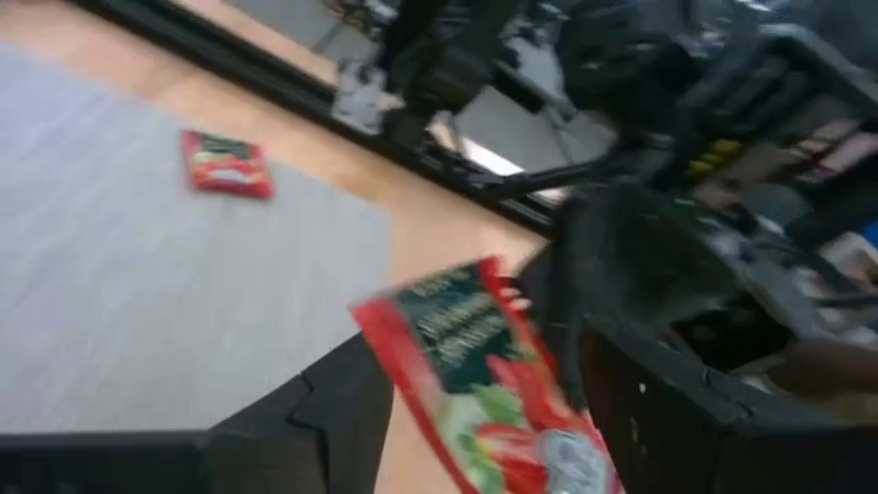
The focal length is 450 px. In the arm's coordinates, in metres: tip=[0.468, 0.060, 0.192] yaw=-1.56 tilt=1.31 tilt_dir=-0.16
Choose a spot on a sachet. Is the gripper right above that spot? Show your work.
Sachet: pixel (489, 378)
Spot straight below the gripper: below the picture
Offset right in the picture: about 0.005 m
Offset up in the picture: about -0.009 m (measured parallel to the ground, though from here the point appears above the landing spot)
Picture right, in the arm's axes = (cos(yaw), sin(yaw)) = (cos(-1.56), sin(-1.56)) = (0.011, -1.000)
Picture up, in the arm's axes = (-sin(yaw), cos(yaw)) = (1.000, 0.011)
Move = offset right * picture right + offset up * picture up = 0.005 * (0.011, -1.000) + (-0.009) * (1.000, 0.011) = (-0.009, -0.005) m
Goal = tip + move = (0.468, 0.060) + (-0.009, -0.005) = (0.459, 0.055) m
Length of the move = sqrt((-0.009)^2 + (-0.005)^2) = 0.010 m
Lined up (within 0.02 m)? 0.010 < 0.02, so yes
